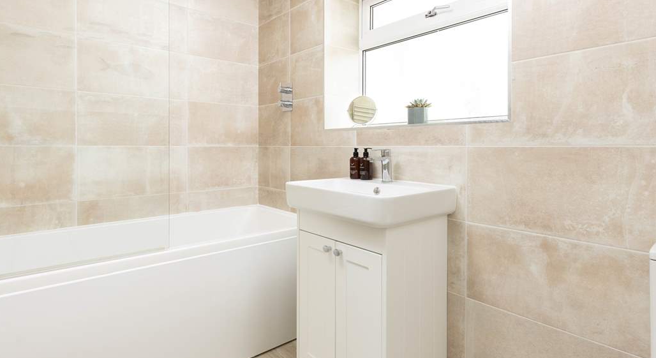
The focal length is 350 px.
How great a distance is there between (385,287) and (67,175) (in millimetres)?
1505

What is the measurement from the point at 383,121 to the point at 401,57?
1.27 ft

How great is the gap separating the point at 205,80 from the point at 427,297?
6.74 feet

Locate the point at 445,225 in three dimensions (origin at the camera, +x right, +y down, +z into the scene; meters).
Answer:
(0.49, 0.19, 1.48)

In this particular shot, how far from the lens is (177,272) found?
5.26 feet

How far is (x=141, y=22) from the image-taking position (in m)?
1.66

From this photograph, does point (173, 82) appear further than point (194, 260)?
Yes

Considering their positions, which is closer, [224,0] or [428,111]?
[428,111]

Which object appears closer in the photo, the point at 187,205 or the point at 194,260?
the point at 194,260

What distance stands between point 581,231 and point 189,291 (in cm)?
160

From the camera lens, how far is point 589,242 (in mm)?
1151

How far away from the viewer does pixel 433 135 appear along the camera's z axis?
1.55 metres

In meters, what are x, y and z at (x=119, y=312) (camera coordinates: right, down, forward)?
(-0.88, 0.56, 1.45)

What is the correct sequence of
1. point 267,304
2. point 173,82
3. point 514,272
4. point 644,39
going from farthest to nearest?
1. point 173,82
2. point 267,304
3. point 514,272
4. point 644,39

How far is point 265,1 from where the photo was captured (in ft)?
8.70

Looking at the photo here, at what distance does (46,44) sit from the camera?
58.0 inches

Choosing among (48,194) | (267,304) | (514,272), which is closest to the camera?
(514,272)

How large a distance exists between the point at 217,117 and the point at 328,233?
154 centimetres

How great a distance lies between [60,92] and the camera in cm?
151

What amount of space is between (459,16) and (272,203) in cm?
175

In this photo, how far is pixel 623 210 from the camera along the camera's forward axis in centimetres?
108

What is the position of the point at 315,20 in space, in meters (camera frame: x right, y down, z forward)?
(-0.08, -1.02, 2.19)

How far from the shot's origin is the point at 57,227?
158cm
